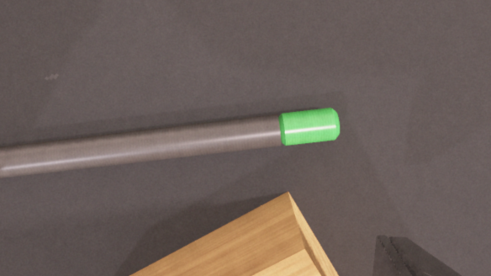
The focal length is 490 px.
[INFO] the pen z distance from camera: 10.7 cm
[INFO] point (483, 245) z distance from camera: 11.9 cm
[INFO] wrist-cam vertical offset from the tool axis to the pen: 1.5 cm up
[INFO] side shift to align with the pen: 0.9 cm left
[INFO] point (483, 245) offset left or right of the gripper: 8.0 cm right
